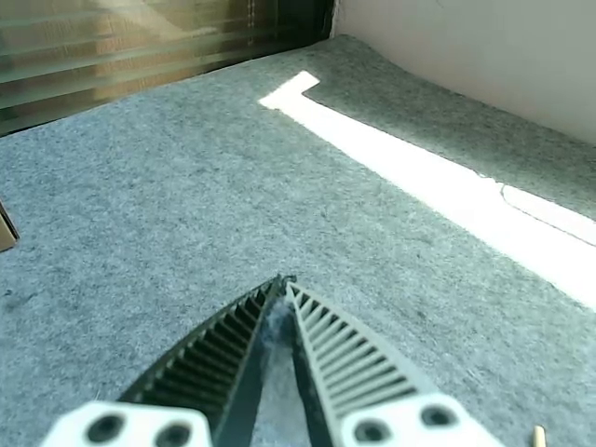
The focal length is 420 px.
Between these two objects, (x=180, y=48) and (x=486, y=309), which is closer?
(x=486, y=309)

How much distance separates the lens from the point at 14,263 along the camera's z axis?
0.838ft

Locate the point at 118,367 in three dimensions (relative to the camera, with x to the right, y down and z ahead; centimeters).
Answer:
(-9.0, 7.2, 21.1)

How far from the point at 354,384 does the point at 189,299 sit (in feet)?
0.565

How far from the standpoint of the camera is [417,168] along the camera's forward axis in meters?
0.357

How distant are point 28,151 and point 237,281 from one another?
0.723ft

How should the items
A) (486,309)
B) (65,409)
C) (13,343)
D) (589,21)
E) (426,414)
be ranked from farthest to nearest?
1. (589,21)
2. (486,309)
3. (13,343)
4. (65,409)
5. (426,414)

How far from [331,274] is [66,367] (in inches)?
5.98

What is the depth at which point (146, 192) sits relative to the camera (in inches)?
12.27

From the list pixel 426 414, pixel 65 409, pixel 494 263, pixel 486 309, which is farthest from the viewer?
pixel 494 263

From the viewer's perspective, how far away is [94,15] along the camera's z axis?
1.343ft

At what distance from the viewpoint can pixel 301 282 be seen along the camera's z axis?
0.257 m

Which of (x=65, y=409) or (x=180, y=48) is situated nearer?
(x=65, y=409)

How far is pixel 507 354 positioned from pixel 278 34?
0.518m

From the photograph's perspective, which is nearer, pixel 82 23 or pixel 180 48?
pixel 82 23

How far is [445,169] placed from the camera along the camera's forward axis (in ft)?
1.172

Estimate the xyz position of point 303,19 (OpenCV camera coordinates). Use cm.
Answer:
(0.7, -27.8, 57.2)

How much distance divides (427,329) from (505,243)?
0.102m

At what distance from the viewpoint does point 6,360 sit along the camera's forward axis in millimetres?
210

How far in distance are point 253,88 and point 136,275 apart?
0.868 ft

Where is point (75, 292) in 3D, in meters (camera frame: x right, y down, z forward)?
(-0.128, 0.040, 0.242)

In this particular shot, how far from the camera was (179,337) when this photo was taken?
225 millimetres

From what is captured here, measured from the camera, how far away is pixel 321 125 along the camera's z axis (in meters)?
0.399
